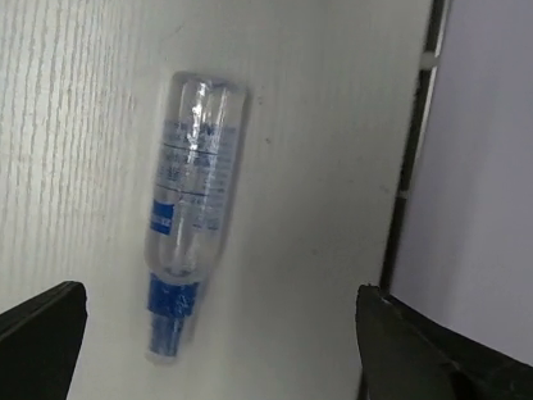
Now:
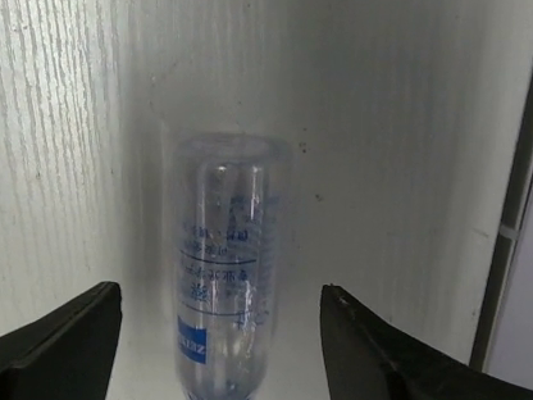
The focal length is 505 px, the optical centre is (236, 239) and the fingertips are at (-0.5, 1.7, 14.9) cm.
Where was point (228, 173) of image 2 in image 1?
[206, 88]
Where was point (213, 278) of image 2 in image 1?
[185, 163]
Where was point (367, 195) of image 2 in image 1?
[302, 144]
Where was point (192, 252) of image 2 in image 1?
[172, 142]
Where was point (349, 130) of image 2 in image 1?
[293, 92]
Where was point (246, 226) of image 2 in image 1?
[215, 127]
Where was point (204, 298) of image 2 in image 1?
[175, 178]
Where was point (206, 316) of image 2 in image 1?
[175, 193]
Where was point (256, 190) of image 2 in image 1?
[224, 107]
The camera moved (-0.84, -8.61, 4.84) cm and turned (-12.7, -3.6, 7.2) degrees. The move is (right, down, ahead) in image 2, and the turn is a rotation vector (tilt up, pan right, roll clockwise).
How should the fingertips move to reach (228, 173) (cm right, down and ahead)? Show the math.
Match in image 1: (206, 88)
Lens distortion: small
Without the rotation = (206, 88) rotated by (12.7, 3.6, -7.2) degrees = (208, -40)
Disparity in y = -40 - 173 = -213 px
Pixels from centre = -40 - 239 = -279 px
Depth = (focal length * move down - pixels from centre * move ahead) / disparity = (505 * (-8.61) - (-279) * 4.84) / (-213) = (-4348.05 - (-1350.36)) / (-213) = -2997.69 / (-213) = 14.1 cm
Right of the camera = (x - centre x) * depth / focal length = (228 - 236) * 14.1 / 505 = -0.2 cm
Down from the camera = (y - centre y) * depth / focal length = (173 - 239) * 14.1 / 505 = -1.8 cm
From the fingertips = (right, down, depth) - fingertips = (-0.2, -1.8, 14.1) - (-0.5, 1.7, 14.9) = (0.3, -3.5, -0.8) cm
Would the fingertips close on that exact spot? no
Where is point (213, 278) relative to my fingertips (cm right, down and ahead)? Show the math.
Match in image 1: (185, 163)
Lens distortion: small
Without the rotation = (185, 163) rotated by (12.7, 3.6, -7.2) degrees = (198, 49)
Disparity in y = 49 - 278 = -229 px
Pixels from centre = 49 - 239 = -190 px
Depth = (focal length * move down - pixels from centre * move ahead) / disparity = (505 * (-8.61) - (-190) * 4.84) / (-229) = (-4348.05 - (-919.6)) / (-229) = -3428.45 / (-229) = 15.0 cm
Right of the camera = (x - centre x) * depth / focal length = (213 - 236) * 15.0 / 505 = -0.7 cm
Down from the camera = (y - centre y) * depth / focal length = (278 - 239) * 15.0 / 505 = 1.2 cm
From the fingertips = (right, down, depth) - fingertips = (-0.7, 1.2, 15.0) - (-0.5, 1.7, 14.9) = (-0.2, -0.5, 0.1) cm
Would the fingertips close on that exact spot? yes
